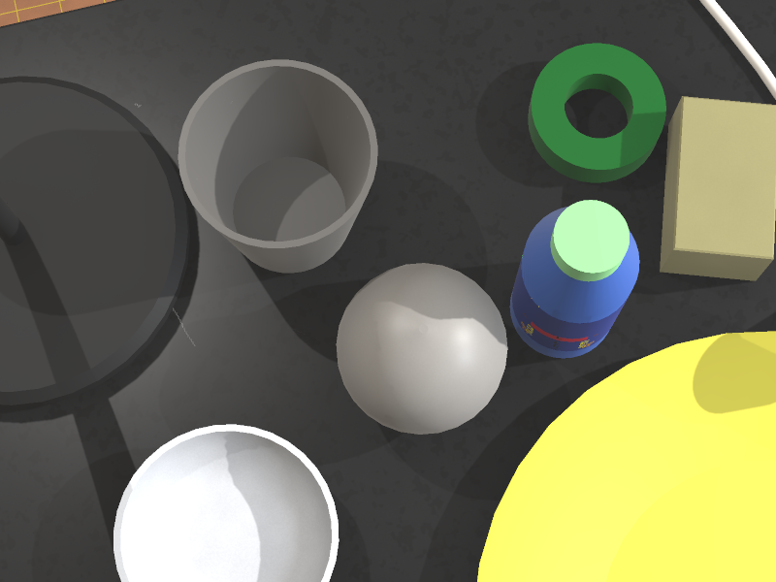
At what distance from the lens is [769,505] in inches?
28.90

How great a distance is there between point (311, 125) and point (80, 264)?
0.122 metres

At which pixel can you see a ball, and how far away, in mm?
(421, 348), 681 mm

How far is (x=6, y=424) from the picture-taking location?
74.8 cm

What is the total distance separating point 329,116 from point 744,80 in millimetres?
207

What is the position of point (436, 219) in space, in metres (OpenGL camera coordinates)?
(0.023, 0.033, -0.772)

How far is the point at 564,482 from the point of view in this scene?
2.383 feet

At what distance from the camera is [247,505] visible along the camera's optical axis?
28.91 inches

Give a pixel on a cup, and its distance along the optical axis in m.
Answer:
[279, 161], 0.775 m

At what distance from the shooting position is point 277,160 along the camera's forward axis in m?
0.775

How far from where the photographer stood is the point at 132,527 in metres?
0.718

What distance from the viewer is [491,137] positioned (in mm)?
782

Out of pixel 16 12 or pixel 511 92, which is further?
pixel 16 12

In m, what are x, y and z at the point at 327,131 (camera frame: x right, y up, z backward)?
(-0.027, 0.072, -0.741)

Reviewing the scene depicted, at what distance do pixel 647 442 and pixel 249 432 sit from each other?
6.94 inches

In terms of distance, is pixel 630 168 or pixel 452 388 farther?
pixel 630 168

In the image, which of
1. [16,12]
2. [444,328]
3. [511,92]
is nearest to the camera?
[444,328]

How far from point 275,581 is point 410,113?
22.8 centimetres

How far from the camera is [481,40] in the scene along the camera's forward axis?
31.29 inches
